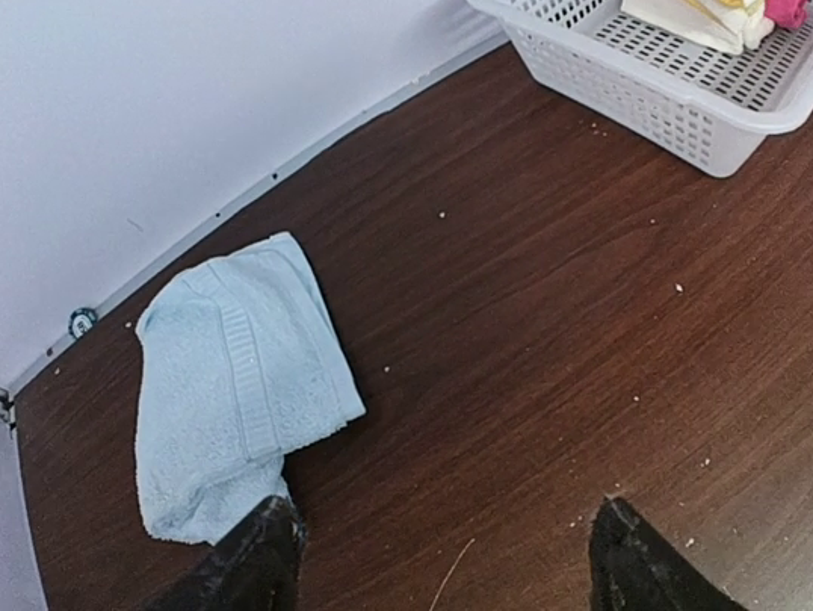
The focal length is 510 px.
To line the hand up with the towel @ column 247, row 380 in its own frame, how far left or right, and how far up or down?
left by 12.9 cm and down by 11.4 cm
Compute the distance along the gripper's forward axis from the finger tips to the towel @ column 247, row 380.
19.2 cm
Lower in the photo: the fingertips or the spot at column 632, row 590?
the spot at column 632, row 590
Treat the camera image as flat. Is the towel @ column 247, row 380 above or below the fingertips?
above
